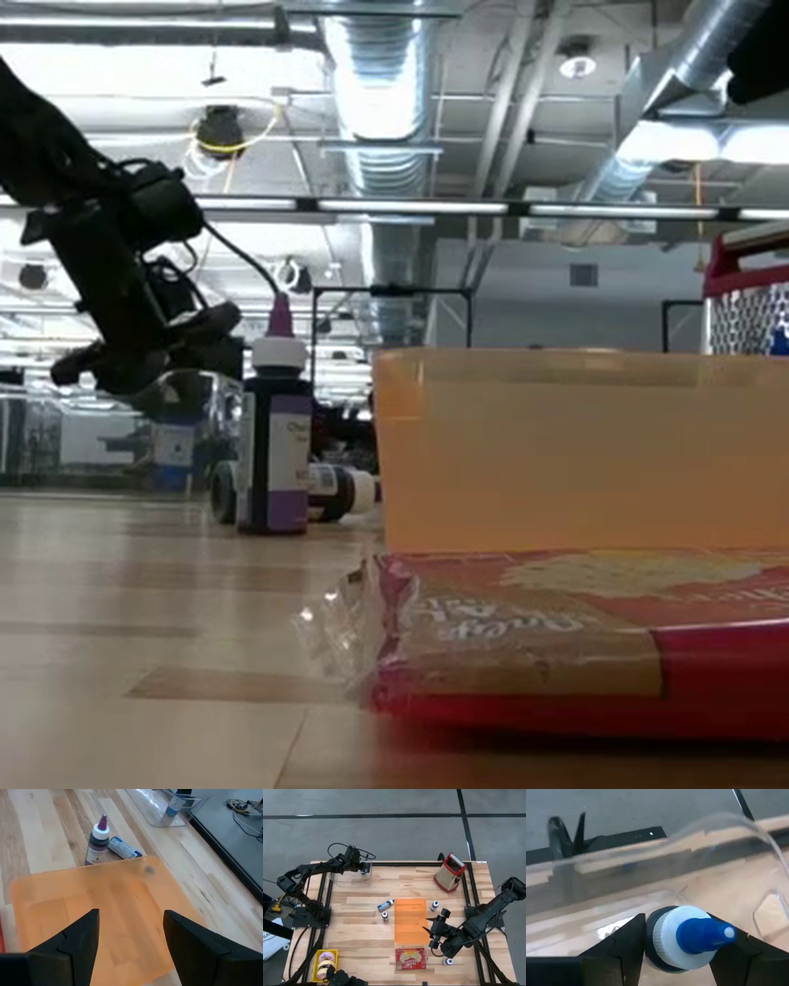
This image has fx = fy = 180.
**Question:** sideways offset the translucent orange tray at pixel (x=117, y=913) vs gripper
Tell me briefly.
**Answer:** Approximately 5 mm left.

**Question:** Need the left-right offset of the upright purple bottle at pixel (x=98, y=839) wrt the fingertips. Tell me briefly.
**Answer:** 38 mm left, approximately.

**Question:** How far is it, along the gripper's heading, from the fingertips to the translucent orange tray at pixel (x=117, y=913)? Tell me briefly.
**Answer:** Approx. 199 mm.

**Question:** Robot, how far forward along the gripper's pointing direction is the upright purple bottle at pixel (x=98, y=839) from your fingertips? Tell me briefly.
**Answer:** Approx. 225 mm.

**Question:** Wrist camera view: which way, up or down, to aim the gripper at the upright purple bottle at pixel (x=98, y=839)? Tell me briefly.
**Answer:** Up, toward the upright purple bottle at pixel (x=98, y=839).

